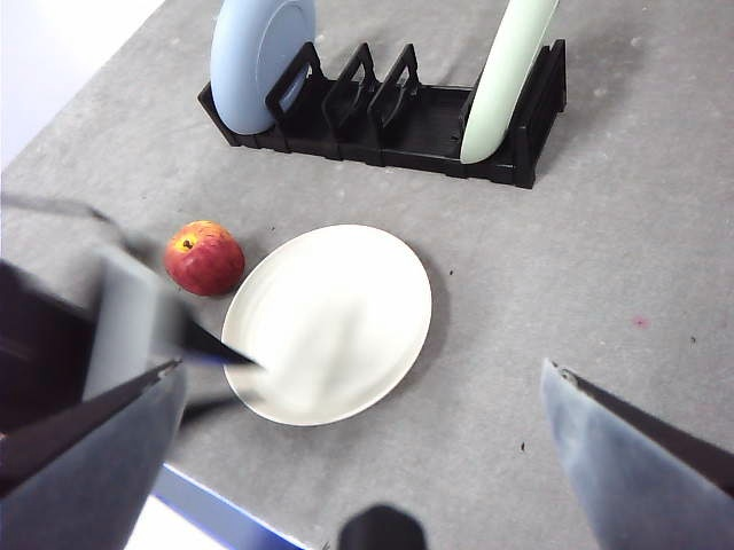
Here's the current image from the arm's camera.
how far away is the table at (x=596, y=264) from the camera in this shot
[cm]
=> About 43.5 cm
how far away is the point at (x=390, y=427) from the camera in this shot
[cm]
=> About 41.5 cm
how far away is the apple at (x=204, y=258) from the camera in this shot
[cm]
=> About 50.1 cm
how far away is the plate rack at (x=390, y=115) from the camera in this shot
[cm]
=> About 57.8 cm
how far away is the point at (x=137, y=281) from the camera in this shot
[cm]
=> About 24.0 cm
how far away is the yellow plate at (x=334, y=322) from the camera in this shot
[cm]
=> About 48.4 cm
